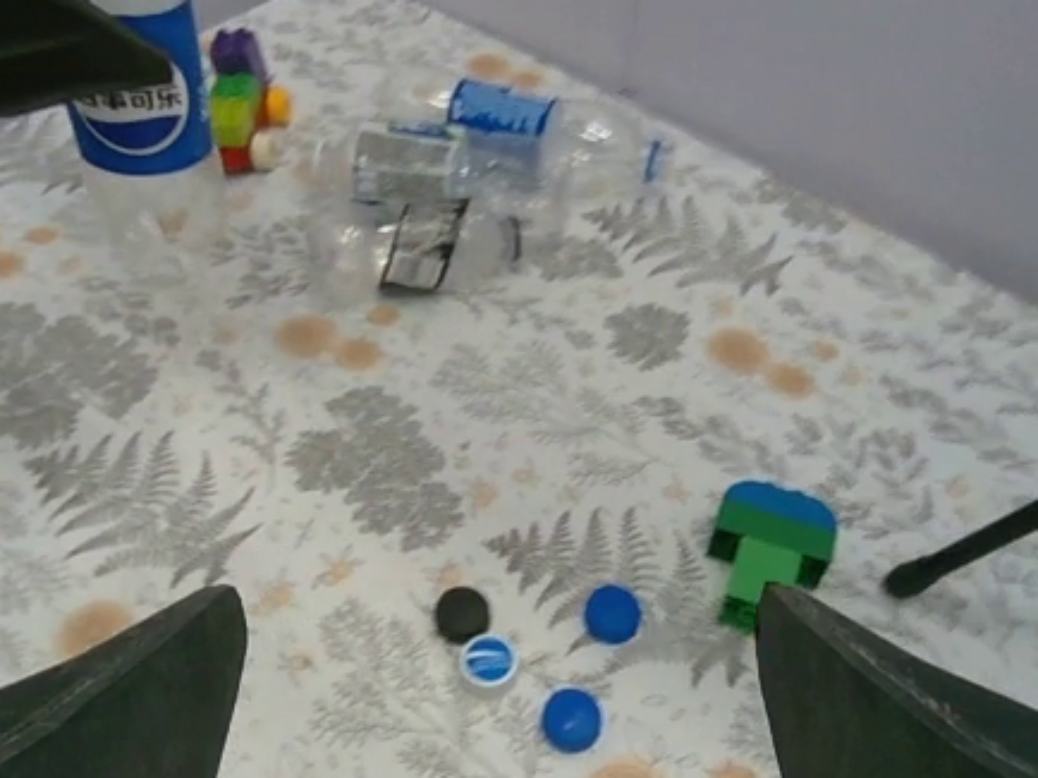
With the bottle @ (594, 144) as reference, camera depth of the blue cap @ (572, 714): closer.
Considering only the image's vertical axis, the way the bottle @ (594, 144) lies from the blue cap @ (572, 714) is up.
